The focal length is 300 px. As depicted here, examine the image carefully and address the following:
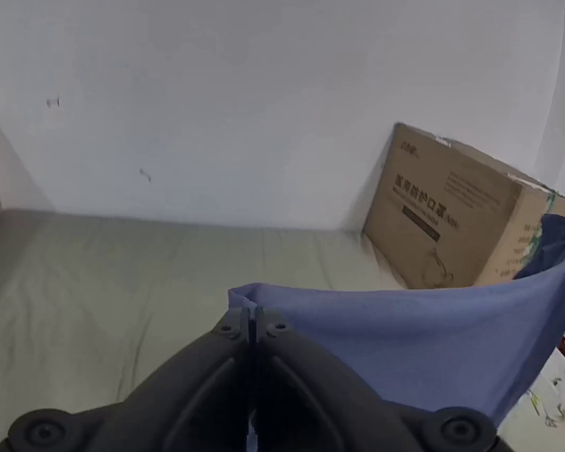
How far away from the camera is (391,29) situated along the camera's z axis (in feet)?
2.92

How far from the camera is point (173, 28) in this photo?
2.340 ft

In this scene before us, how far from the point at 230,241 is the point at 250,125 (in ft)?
1.32

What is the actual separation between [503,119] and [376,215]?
3.018ft

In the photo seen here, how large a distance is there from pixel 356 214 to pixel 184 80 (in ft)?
2.85

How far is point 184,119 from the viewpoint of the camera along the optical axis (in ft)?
2.86

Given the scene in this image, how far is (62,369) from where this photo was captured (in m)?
0.45

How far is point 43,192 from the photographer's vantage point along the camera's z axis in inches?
32.98

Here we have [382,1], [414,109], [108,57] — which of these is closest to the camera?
[108,57]

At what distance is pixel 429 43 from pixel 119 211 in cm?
135.4

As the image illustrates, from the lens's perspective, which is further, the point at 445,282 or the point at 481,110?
the point at 481,110

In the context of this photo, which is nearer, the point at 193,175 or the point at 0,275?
the point at 0,275

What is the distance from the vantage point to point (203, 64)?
0.80m

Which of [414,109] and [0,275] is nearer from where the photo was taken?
[0,275]

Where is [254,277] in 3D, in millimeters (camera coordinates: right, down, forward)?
(-80, 154, 884)

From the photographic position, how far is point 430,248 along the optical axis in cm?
94.8

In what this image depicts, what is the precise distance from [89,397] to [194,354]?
558 millimetres

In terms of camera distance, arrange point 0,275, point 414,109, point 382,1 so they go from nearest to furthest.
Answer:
point 0,275 → point 382,1 → point 414,109

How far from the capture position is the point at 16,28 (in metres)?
0.53

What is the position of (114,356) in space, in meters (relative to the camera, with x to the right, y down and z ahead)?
(-0.338, 0.284, 0.524)

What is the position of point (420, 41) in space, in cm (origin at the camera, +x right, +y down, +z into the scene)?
(55.9, -68.9, 94.3)

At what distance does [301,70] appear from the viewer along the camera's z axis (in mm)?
896

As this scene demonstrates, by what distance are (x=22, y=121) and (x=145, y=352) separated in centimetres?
84.2
